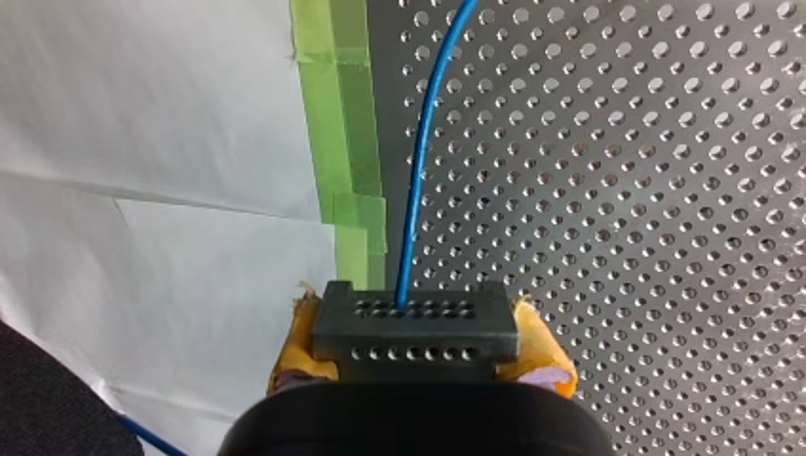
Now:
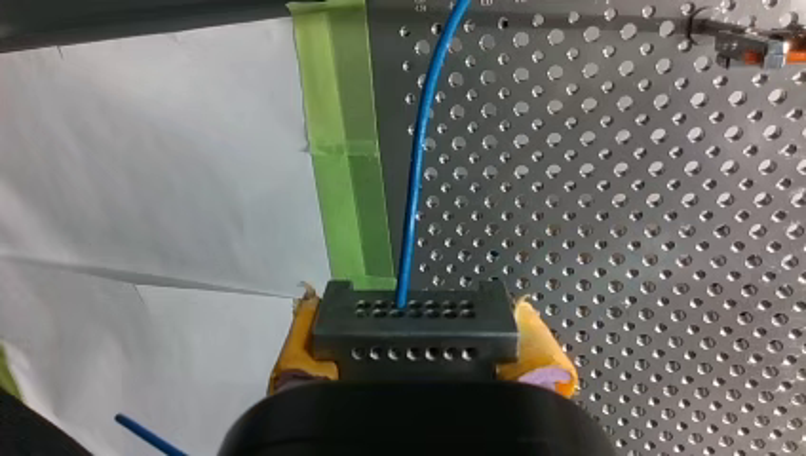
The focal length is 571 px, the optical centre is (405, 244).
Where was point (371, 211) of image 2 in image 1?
[360, 126]
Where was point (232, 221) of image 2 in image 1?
[215, 134]
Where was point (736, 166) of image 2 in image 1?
[736, 85]
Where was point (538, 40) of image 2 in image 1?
out of view
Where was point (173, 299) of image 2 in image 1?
[155, 215]
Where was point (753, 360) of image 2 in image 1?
[736, 285]
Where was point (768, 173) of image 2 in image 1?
[768, 94]
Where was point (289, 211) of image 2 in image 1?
[275, 125]
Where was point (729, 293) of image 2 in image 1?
[717, 217]
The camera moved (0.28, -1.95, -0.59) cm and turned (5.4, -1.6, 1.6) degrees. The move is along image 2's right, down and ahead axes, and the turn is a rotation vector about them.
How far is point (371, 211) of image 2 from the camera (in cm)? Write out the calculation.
Same point in image 1: (360, 126)
Lens distortion: small
Corrected for the turn = (360, 126) rotated by (-5.4, 1.6, -1.6) degrees = (374, 182)
Parallax in y = 182 − 211 = -29 px
Pixels from centre = 182 − 244 = -62 px
Depth = (focal length × move down − pixels from centre × move ahead) / parallax = (571 × (-1.95) − (-62) × (-0.59)) / (-29) = (-1113.45 − 36.58) / (-29) = -1150.03 / (-29) = 39.7 cm
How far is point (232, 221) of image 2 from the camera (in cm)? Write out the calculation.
Same point in image 1: (215, 134)
Lens distortion: small
Corrected for the turn = (215, 134) rotated by (-5.4, 1.6, -1.6) degrees = (233, 195)
Parallax in y = 195 − 221 = -26 px
Pixels from centre = 195 − 244 = -49 px
Depth = (focal length × move down − pixels from centre × move ahead) / parallax = (571 × (-1.95) − (-49) × (-0.59)) / (-26) = (-1113.45 − 28.91) / (-26) = -1142.36 / (-26) = 43.9 cm
